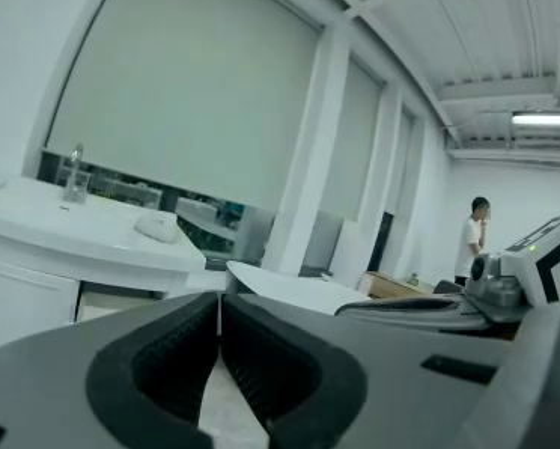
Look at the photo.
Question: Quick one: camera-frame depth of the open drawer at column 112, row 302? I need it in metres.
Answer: Its depth is about 0.617m.

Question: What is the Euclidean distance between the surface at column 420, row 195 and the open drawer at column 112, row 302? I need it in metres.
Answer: approx 3.344m

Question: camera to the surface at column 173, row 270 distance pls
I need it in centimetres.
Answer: Close to 65.9cm.

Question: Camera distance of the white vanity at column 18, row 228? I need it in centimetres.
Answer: Close to 32.6cm.

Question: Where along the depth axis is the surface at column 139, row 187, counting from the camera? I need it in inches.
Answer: About 61.4in from the camera.

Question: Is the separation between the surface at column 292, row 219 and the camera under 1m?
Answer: no

